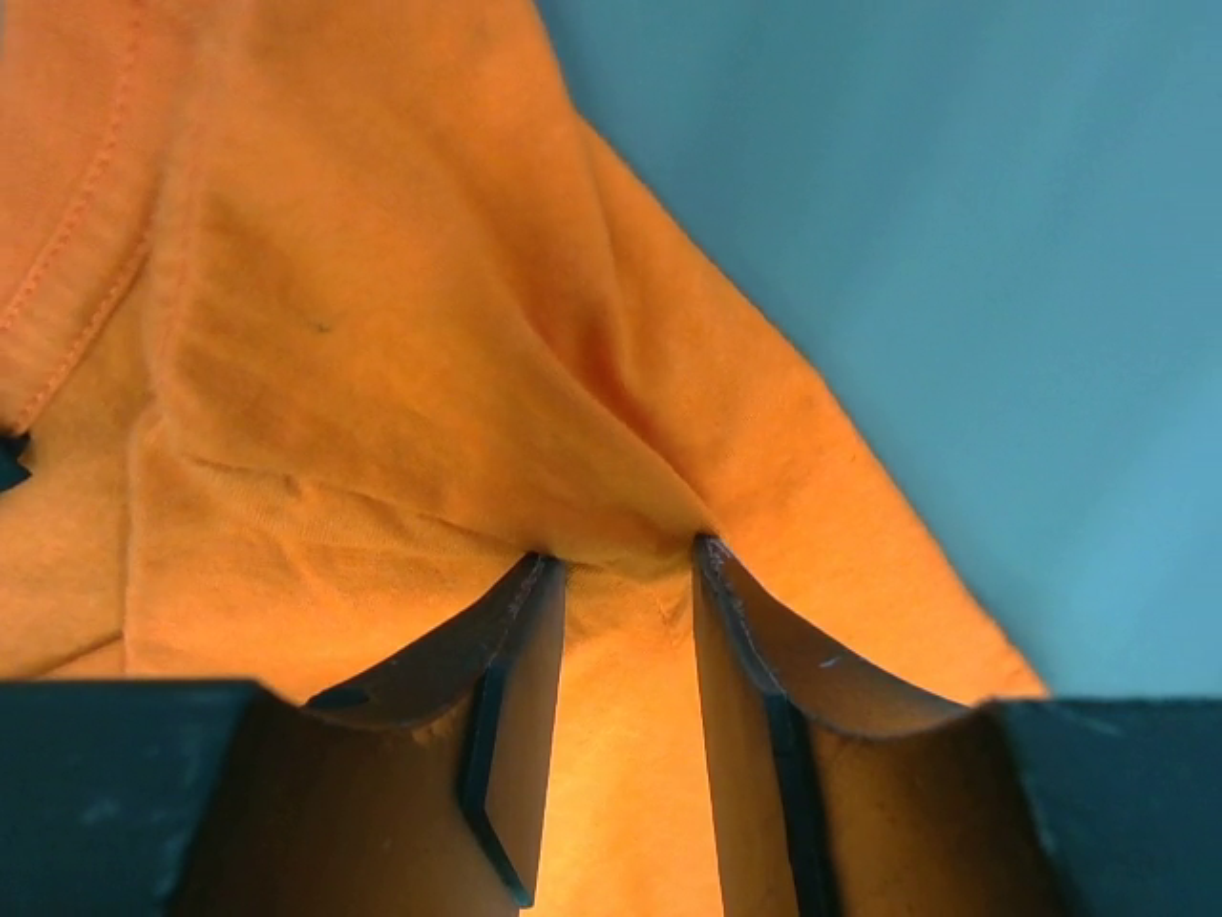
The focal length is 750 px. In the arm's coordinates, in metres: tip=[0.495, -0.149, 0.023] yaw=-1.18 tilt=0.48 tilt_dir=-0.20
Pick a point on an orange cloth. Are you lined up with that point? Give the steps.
Orange cloth: pixel (413, 344)
Spot straight below the gripper: (625, 555)
Offset right in the picture ≈ -0.035 m
Offset up in the picture ≈ 0.047 m
Picture right, in the arm's axes = (cos(yaw), sin(yaw)) = (cos(-1.18), sin(-1.18)) = (0.381, -0.925)
Picture up, in the arm's axes = (-sin(yaw), cos(yaw)) = (0.925, 0.381)
Move = offset right × picture right + offset up × picture up = -0.035 × (0.381, -0.925) + 0.047 × (0.925, 0.381) = (0.030, 0.050) m
Target = tip + move = (0.495, -0.149) + (0.030, 0.050) = (0.525, -0.099) m
Length of the move = √(0.030² + 0.050²) = 0.058 m
Lined up (within 0.02 m)? 0.058 ≥ 0.02, so no
